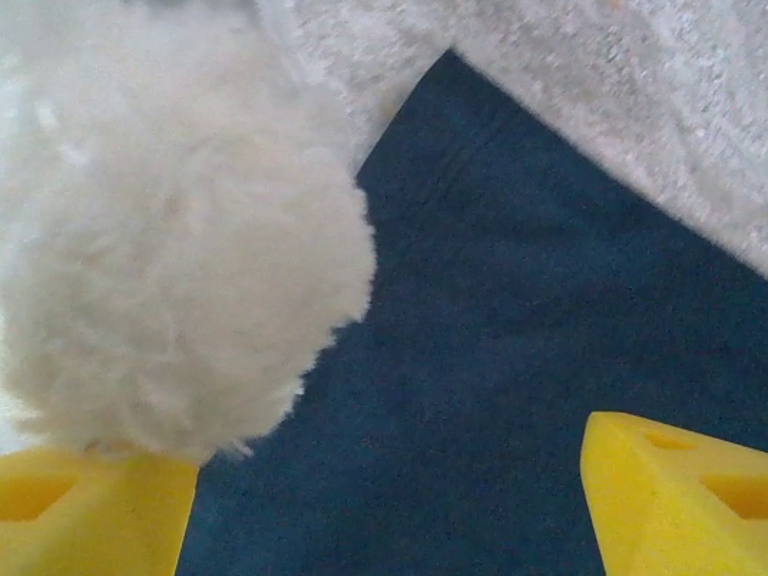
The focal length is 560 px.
The navy cloth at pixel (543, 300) - right of the hand or not?
Answer: yes
Should the TCP slide left or right to align with the plush toy?
Answer: left
How far past the fingertips, in the pointing direction, is the navy cloth? Report lengths in cm.
Answer: 6.7
vertical distance from gripper axis to the plush toy (tool frame)? Report lengths in cm.
Answer: up: 4.2
